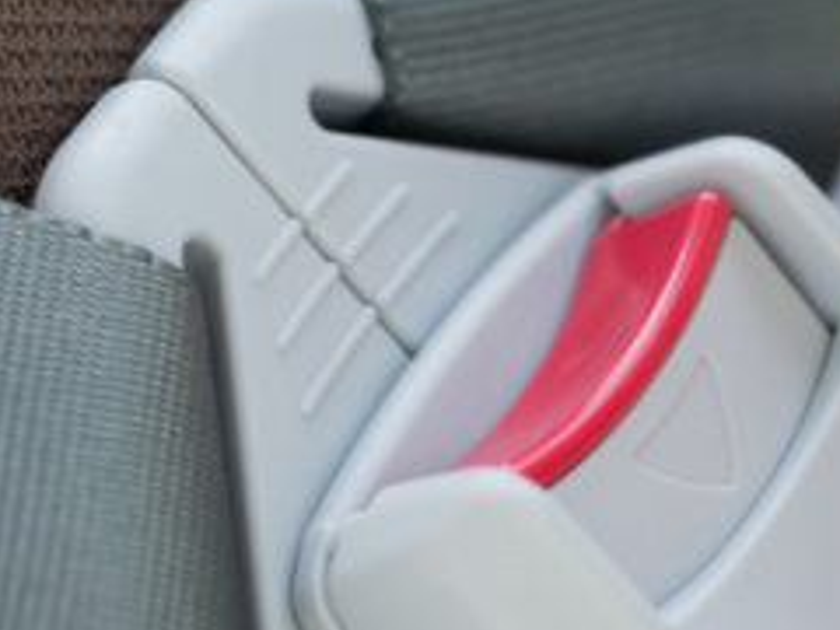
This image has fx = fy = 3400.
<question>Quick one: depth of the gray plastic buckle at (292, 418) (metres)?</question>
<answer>Approx. 0.21 m.</answer>
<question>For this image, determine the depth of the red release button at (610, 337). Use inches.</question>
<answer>Approx. 9 in.</answer>
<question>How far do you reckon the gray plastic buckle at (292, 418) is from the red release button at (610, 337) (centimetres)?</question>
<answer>Approx. 2 cm.</answer>
